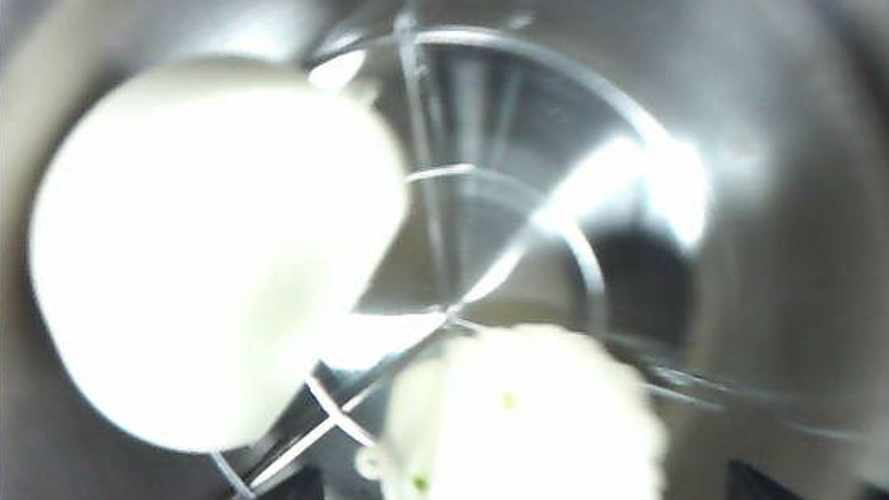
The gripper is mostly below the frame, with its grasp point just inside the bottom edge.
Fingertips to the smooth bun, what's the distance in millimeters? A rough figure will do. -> about 64 millimeters
